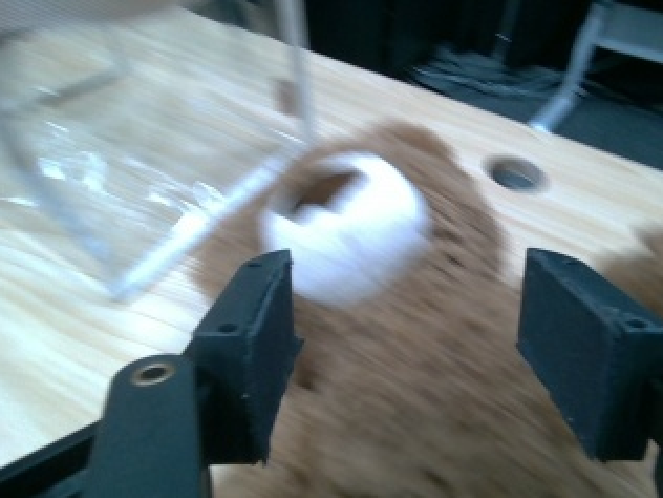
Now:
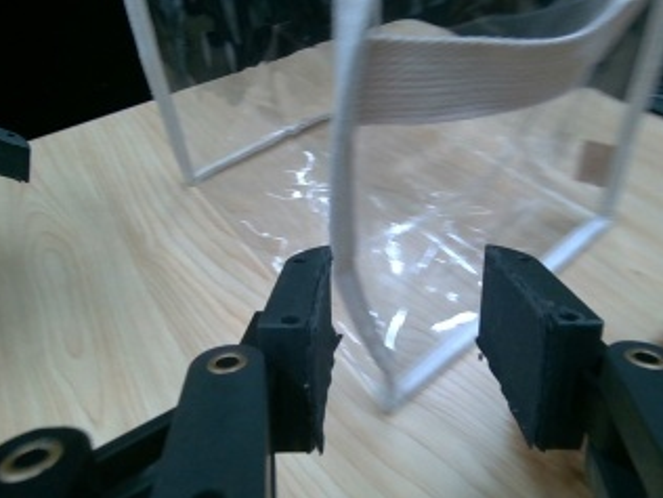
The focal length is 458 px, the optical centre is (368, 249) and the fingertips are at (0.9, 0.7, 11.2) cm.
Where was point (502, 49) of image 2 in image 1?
out of view
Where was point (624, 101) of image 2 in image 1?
[286, 43]
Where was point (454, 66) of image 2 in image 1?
out of view
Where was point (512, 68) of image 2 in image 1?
out of view
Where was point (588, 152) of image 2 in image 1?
[279, 88]
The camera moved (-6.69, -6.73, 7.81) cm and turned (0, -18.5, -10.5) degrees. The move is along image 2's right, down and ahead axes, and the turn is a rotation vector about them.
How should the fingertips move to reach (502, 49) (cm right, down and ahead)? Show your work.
In image 1: out of view, so can't triangulate
Depth by eye: about 12.4 cm
Right of the camera = (x - centre x) * depth / focal length = (502 - 368) * 12.4 / 458 = 3.6 cm
Down from the camera = (y - centre y) * depth / focal length = (49 - 249) * 12.4 / 458 = -5.4 cm
Offset = (right, down, depth) - fingertips = (3.6, -5.4, 12.4) - (0.9, 0.7, 11.2) = (2.7, -6.1, 1.2) cm
Between the fingers? no
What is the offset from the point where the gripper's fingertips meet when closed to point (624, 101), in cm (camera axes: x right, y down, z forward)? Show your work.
In image 1: (286, 43)
Lens distortion: small
Without the rotation = (286, 43) rotated by (0, 18.5, 10.5) degrees = (474, 43)
Parallax in x = 474 - 624 = -150 px
Pixels from centre = 474 - 368 = 106 px
Depth = (focal length * move right - pixels from centre * move ahead) / parallax = (458 * (-6.69) - 106 * 7.81) / (-150) = (-3064.02 - 827.86) / (-150) = -3891.88 / (-150) = 25.9 cm
Right of the camera = (x - centre x) * depth / focal length = (624 - 368) * 25.9 / 458 = 14.5 cm
Down from the camera = (y - centre y) * depth / focal length = (101 - 249) * 25.9 / 458 = -8.4 cm
Offset = (right, down, depth) - fingertips = (14.5, -8.4, 25.9) - (0.9, 0.7, 11.2) = (13.6, -9.1, 14.7) cm
Between the fingers? no
